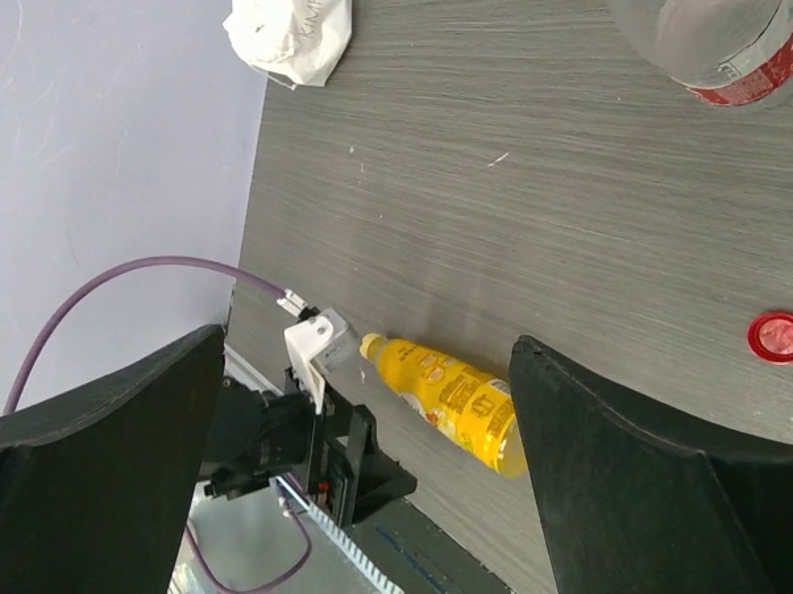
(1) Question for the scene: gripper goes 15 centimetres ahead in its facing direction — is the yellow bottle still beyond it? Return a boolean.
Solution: False
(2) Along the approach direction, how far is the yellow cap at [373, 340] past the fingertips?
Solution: 22.5 centimetres.
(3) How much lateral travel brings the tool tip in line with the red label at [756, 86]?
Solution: 21.3 centimetres right.
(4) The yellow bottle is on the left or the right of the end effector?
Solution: Right.
